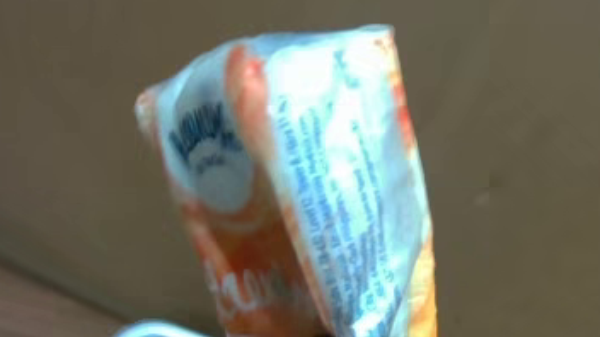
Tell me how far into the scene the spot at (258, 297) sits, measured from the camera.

The spot at (258, 297) sits about 9.9 cm away.

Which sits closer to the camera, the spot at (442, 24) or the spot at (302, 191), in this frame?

Should be the spot at (302, 191).

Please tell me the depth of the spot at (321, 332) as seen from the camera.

Estimated at 9.1 cm.

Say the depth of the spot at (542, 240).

Roughly 26.1 cm.

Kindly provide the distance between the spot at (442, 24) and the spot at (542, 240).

Around 12.0 cm, point to point.

